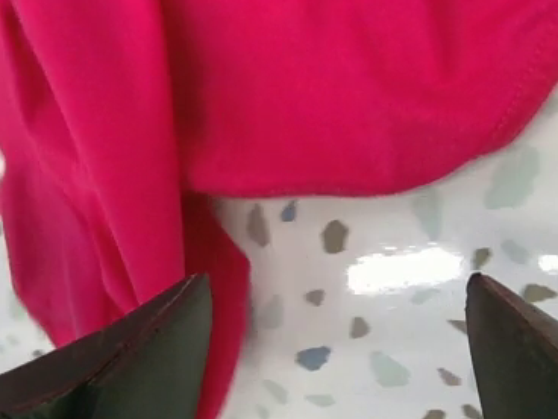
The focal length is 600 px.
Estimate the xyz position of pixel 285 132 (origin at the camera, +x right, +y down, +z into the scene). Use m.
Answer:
(0.003, -0.032, 0.251)

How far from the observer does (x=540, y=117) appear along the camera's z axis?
20.7 cm

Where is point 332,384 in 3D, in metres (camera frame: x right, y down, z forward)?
(0.025, 0.082, 0.276)

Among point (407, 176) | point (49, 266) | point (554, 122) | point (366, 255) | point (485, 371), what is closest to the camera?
point (485, 371)

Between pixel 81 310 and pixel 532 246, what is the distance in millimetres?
228

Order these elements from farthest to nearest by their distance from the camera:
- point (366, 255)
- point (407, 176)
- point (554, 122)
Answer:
point (366, 255) > point (407, 176) > point (554, 122)

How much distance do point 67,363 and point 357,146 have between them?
16.3cm

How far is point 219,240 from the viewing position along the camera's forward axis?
285 mm

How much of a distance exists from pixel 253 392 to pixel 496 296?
202 millimetres

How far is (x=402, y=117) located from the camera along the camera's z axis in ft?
0.73

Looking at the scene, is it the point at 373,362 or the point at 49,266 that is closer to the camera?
the point at 373,362

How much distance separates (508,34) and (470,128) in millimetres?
35

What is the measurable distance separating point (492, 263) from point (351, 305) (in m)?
0.07

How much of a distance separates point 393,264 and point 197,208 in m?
0.10

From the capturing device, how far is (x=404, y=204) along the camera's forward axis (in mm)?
240

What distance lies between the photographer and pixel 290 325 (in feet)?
0.92

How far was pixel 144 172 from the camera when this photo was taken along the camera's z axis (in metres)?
0.26

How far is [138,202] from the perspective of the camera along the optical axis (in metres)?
0.26

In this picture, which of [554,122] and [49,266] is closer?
[554,122]

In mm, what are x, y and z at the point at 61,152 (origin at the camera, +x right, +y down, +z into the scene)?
(-102, -27, 293)

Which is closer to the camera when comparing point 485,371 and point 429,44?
point 485,371

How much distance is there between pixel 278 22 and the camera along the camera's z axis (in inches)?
9.52

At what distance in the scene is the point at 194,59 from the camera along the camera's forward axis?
263 mm
